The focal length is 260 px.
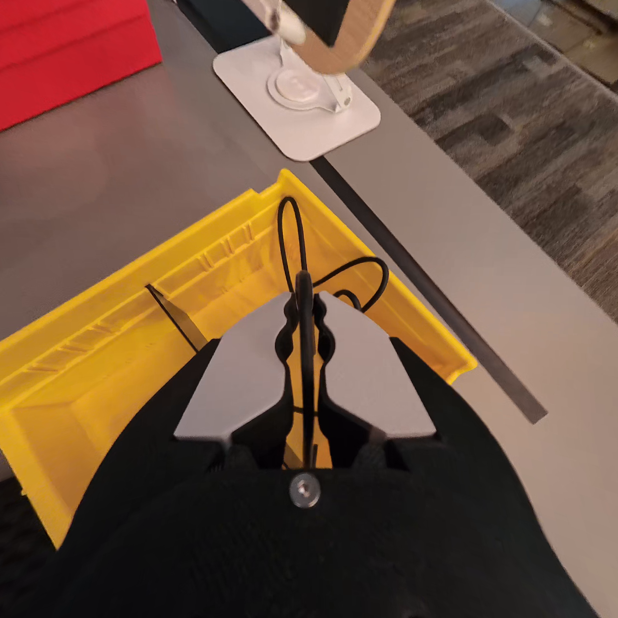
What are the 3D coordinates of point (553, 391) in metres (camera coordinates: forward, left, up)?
(0.287, -0.270, -0.091)

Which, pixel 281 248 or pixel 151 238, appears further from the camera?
pixel 151 238

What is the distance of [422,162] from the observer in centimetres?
36.6

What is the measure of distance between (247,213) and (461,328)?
263mm

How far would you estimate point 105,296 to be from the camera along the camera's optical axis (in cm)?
18.1

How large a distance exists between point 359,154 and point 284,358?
358 mm

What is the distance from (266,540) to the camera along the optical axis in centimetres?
4.4

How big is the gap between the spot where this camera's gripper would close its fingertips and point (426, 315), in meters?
0.099

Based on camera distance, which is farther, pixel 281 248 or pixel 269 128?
pixel 269 128

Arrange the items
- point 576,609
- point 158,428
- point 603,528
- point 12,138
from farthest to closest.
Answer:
point 12,138
point 603,528
point 158,428
point 576,609

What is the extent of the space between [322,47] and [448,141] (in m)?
1.534

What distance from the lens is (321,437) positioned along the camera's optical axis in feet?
0.815

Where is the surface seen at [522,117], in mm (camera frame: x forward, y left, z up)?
(1483, -1221, 1096)

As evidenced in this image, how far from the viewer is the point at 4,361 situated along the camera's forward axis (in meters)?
0.165

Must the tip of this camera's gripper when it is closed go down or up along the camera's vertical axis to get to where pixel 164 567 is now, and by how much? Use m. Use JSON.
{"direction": "down", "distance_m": 0.047}

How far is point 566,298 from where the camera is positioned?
322 mm

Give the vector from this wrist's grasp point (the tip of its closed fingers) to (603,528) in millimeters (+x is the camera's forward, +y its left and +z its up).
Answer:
(106, -287, -219)

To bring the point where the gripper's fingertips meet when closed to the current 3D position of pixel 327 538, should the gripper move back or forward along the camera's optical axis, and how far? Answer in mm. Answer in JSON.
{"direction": "back", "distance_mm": 101}

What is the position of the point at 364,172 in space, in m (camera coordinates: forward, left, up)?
(0.352, -0.075, 0.185)

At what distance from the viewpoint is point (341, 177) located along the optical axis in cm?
34.6

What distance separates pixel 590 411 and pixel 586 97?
2373 millimetres

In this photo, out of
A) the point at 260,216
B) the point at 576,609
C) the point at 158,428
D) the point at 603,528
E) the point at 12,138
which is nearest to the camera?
the point at 576,609

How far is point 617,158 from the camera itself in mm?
1447

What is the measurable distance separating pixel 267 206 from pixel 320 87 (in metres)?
0.283

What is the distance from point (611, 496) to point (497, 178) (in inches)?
59.79

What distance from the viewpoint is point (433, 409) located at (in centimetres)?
7.0

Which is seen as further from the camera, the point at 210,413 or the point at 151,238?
the point at 151,238
